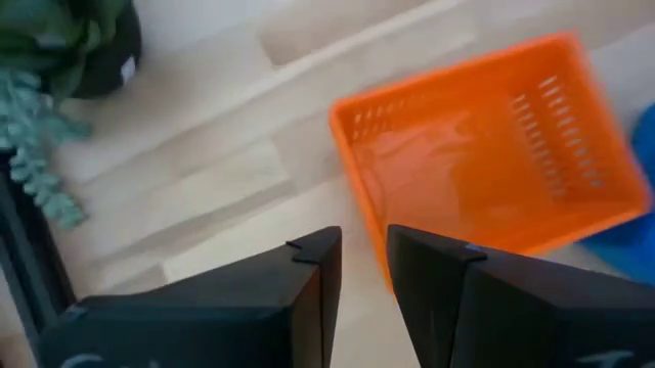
### If the hand keeps moving straight where it points, how far until the fingertips are level with the orange basket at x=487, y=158?
(1) 95 mm
(2) 218 mm
(3) 144 mm
3

### From the jaws, how far left or right is the orange basket?
(1) right: 107 mm
(2) left: 107 mm
1

